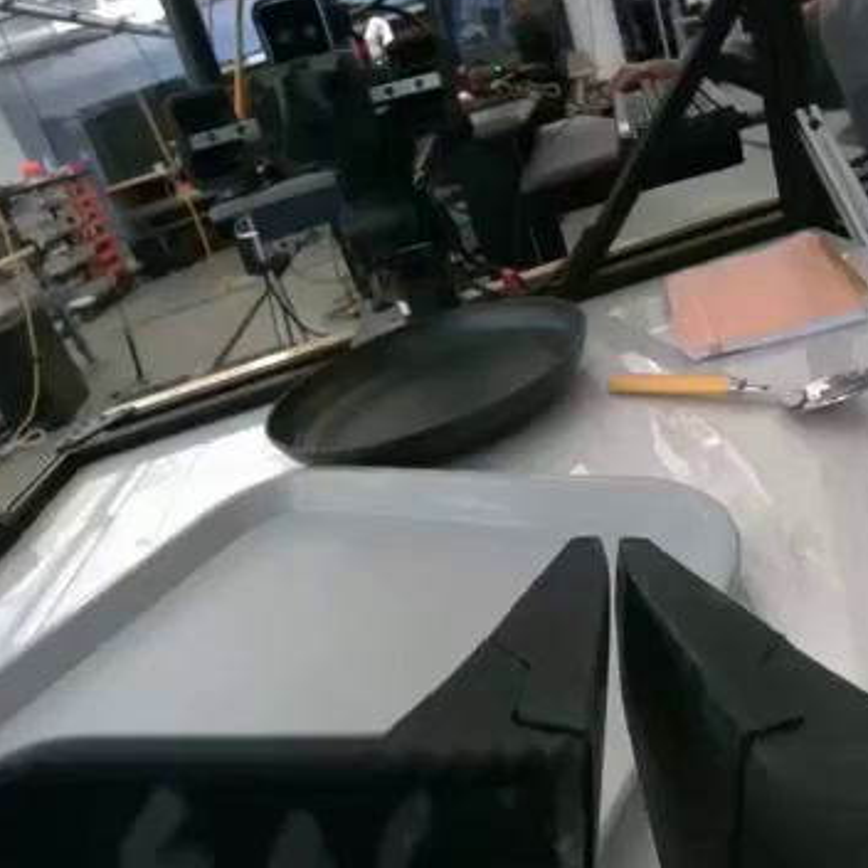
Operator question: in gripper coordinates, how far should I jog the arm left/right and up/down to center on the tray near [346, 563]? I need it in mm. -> left by 127 millimeters / down by 183 millimeters
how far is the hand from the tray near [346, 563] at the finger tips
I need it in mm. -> approx. 397 millimeters
